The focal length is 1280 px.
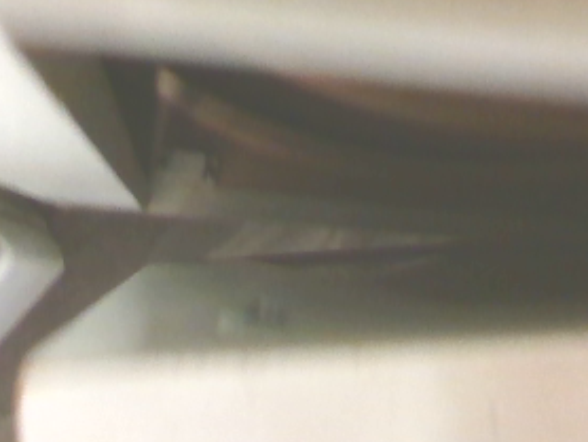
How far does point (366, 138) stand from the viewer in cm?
80.4

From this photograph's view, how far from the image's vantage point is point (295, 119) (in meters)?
0.80

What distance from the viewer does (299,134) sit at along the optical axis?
0.79 metres

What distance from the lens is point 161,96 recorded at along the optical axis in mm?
781

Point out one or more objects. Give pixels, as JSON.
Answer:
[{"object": "curved brown shelf", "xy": [409, 125]}]
